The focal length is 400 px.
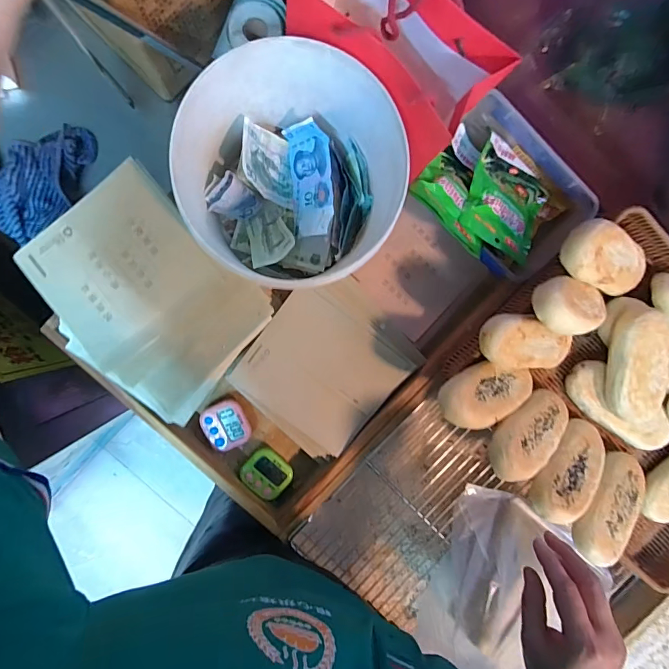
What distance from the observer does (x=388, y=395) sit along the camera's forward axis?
21.29 inches

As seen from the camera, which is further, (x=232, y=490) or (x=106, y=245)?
(x=232, y=490)

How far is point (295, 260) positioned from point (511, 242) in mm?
276

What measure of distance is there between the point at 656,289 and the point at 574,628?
0.40 metres

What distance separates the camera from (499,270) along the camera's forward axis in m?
0.52

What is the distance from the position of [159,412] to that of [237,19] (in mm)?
465

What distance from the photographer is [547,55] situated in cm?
53.1

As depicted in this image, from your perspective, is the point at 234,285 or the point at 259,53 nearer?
the point at 259,53

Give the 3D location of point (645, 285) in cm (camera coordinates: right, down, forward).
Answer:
(39.1, -6.1, 53.1)

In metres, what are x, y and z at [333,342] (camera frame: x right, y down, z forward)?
(-0.003, 0.011, 0.547)

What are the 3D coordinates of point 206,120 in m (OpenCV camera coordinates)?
(-0.126, -0.209, 0.388)

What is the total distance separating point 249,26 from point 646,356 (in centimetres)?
60.2

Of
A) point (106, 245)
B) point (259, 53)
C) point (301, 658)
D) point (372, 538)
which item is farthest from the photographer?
point (372, 538)

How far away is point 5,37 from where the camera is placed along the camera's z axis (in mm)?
223

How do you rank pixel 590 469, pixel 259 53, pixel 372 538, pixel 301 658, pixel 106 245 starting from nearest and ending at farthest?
1. pixel 301 658
2. pixel 259 53
3. pixel 106 245
4. pixel 590 469
5. pixel 372 538

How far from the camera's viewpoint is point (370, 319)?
546 mm

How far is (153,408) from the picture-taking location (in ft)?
1.53

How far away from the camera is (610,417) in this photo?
0.52 m

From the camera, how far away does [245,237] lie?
53.1cm

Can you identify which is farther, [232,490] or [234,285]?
[232,490]

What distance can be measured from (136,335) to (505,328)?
0.41 m

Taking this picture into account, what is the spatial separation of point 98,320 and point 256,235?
0.21m

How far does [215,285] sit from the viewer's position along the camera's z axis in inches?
17.80
